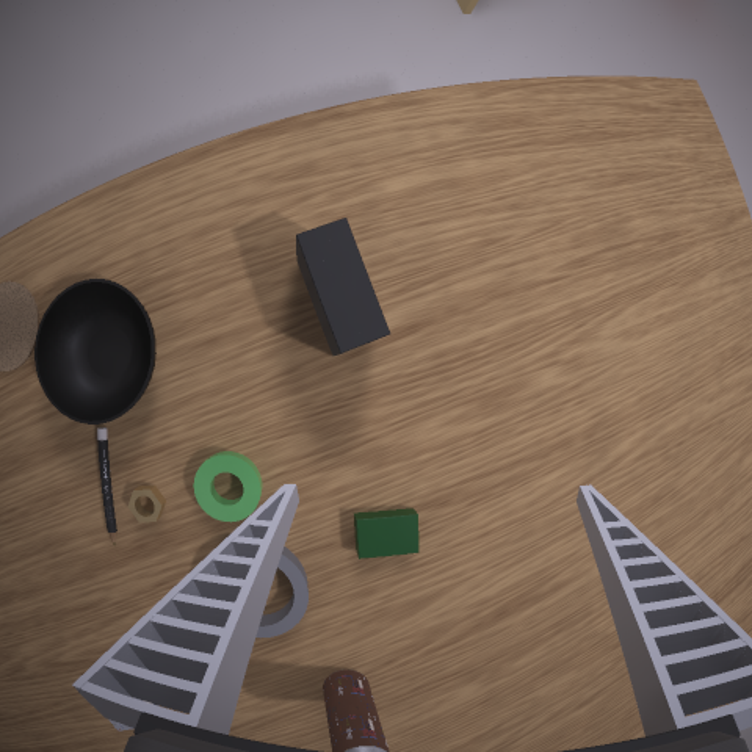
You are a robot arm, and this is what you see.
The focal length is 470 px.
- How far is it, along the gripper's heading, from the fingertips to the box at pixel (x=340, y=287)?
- around 228 millimetres
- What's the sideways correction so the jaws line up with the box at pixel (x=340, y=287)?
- left by 75 millimetres
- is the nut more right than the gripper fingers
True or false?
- false
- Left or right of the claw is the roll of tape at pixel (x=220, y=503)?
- left
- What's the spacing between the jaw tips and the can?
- around 371 millimetres
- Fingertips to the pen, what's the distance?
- around 392 millimetres
